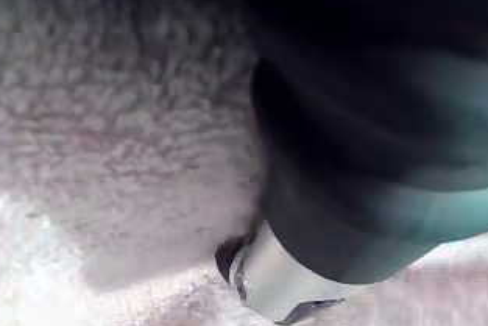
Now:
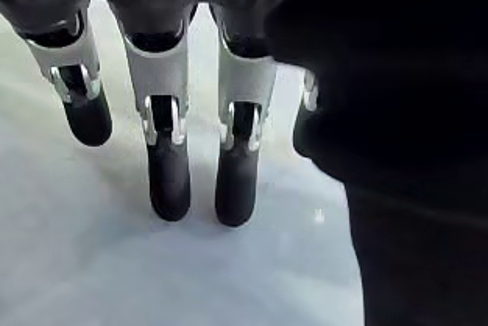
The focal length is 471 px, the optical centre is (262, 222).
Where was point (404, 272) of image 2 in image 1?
on the gripper
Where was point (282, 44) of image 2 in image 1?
on the gripper
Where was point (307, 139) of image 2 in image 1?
on the gripper
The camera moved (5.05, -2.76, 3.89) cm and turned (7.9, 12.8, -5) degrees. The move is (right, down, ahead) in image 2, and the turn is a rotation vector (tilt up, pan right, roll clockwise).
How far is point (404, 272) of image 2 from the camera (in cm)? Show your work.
In image 1: it moves with the camera, so can't triangulate
Estimated depth ≈ 6.4 cm
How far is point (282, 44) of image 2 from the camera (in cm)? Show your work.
In image 1: it moves with the camera, so can't triangulate
Estimated depth ≈ 6.3 cm
